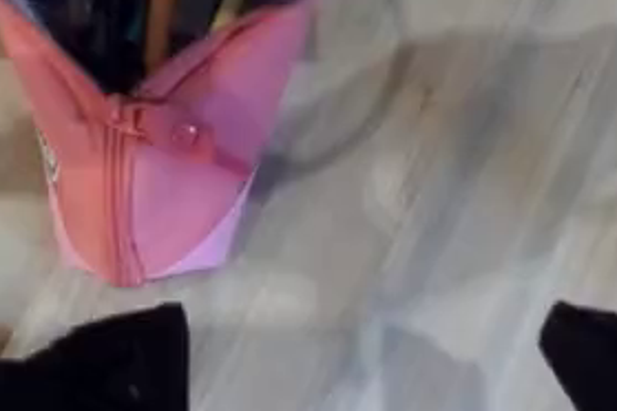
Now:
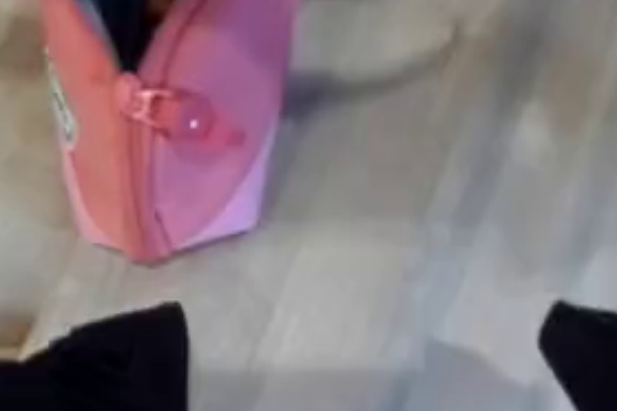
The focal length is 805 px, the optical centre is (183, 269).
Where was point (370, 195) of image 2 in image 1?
[332, 242]
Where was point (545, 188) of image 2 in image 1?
[490, 251]
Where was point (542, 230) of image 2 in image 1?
[484, 289]
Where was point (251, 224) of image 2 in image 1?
[220, 262]
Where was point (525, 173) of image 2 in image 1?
[474, 235]
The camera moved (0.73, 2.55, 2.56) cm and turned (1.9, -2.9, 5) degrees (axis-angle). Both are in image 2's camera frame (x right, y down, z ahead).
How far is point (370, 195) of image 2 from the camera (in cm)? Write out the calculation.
Same point in image 1: (332, 242)
Lens distortion: small
Corrected for the turn = (332, 242) rotated by (-1.9, 2.9, -5) degrees = (373, 254)
Disparity in y = 254 - 195 = 59 px
Pixels from centre = 254 - 269 = -15 px
Depth = (focal length · move down - pixels from centre · move ahead) / disparity = (805 · 2.55 - (-15) · 2.56) / 59 = (2052.75 - (-38.4)) / 59 = 2091.15 / 59 = 35.4 cm
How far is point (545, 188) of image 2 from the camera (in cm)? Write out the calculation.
Same point in image 1: (490, 251)
Lens distortion: small
Corrected for the turn = (490, 251) rotated by (-1.9, 2.9, -5) degrees = (536, 249)
Disparity in y = 249 - 188 = 61 px
Pixels from centre = 249 - 269 = -20 px
Depth = (focal length · move down - pixels from centre · move ahead) / disparity = (805 · 2.55 - (-20) · 2.56) / 61 = (2052.75 - (-51.2)) / 61 = 2103.95 / 61 = 34.5 cm
